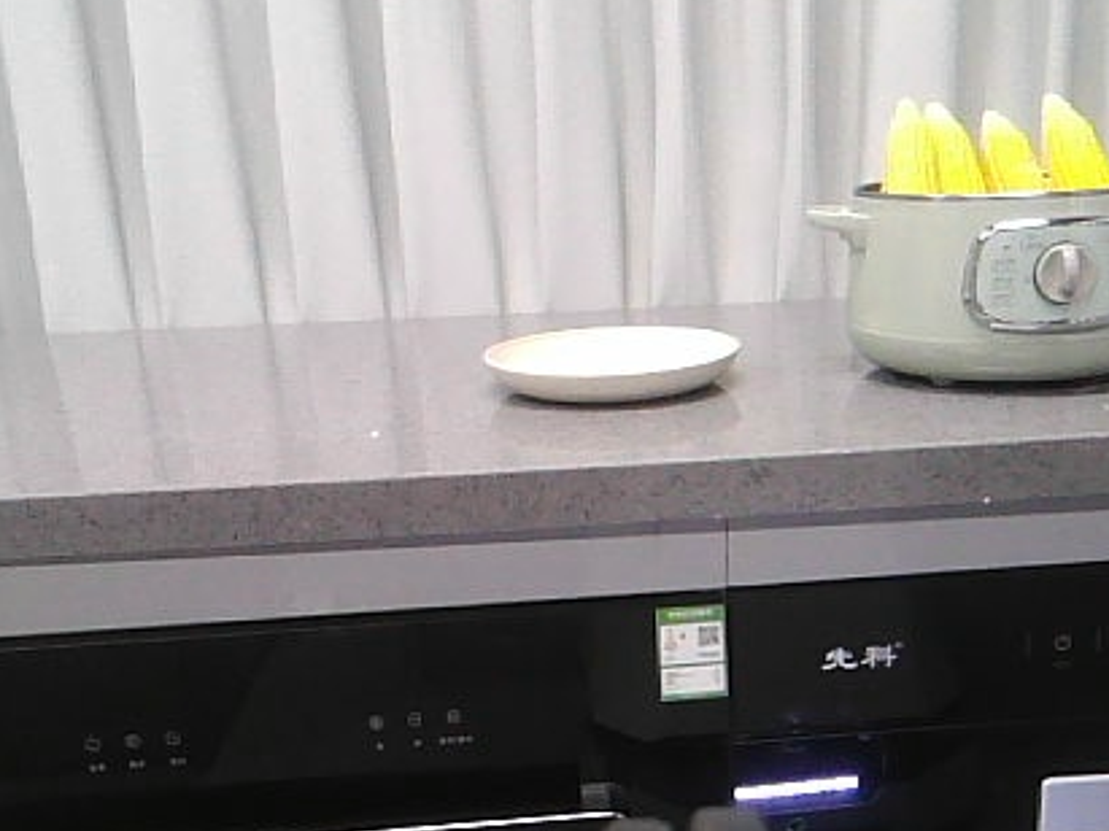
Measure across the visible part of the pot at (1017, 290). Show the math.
True span ≈ 12.3 cm
Edges: (1014, 194), (1021, 378)
Span in the image = √((1021 − 1014)² + (378 − 194)²) = 184 px
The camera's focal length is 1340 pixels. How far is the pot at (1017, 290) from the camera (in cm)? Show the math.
Depth = focal length × true span ÷ span in the image = 1340 × 12.3 ÷ 184 = 89.6 cm
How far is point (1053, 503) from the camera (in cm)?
85.4
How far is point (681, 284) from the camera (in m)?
1.416
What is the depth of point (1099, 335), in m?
0.918
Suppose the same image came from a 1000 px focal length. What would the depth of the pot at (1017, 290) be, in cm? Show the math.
Depth = focal length × true span ÷ span in the image = 1000 × 12.3 ÷ 184 = 66.8 cm
